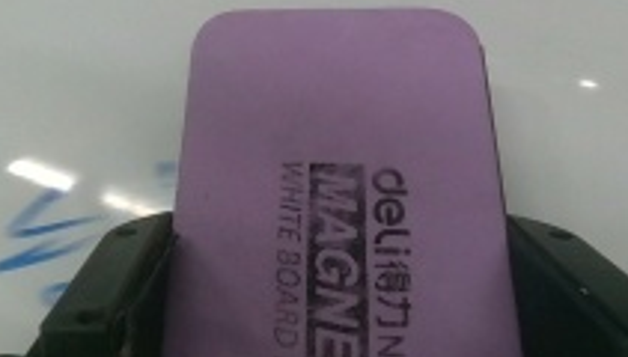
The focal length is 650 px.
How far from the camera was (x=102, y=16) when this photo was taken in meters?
0.15

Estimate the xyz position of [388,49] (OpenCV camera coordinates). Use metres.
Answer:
(0.011, -0.019, 0.098)

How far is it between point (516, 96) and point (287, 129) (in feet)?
0.23

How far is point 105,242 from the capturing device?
8.5 centimetres

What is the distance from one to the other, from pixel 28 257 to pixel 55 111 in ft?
0.11

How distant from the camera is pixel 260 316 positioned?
0.08 metres

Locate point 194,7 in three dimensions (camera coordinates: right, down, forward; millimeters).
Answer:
(-28, -40, 154)

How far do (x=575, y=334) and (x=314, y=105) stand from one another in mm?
45

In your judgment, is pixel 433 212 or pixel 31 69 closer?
pixel 433 212

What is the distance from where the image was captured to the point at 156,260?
81 mm

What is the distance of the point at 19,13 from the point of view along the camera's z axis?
15.3 cm

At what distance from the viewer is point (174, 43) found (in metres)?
0.15

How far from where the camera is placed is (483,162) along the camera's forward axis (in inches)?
3.57

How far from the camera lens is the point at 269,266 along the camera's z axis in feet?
0.27

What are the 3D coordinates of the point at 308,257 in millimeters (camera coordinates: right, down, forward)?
(-1, 10, 84)

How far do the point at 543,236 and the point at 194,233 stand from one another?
4.6 centimetres

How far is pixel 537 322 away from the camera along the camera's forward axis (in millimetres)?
79

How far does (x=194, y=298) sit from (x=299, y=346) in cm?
1.5

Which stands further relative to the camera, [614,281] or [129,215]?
[129,215]

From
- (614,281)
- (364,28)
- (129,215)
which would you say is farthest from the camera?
(129,215)

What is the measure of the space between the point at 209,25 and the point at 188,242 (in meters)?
0.04

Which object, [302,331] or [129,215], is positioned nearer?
[302,331]

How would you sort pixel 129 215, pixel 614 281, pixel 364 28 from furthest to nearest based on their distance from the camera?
pixel 129 215
pixel 364 28
pixel 614 281
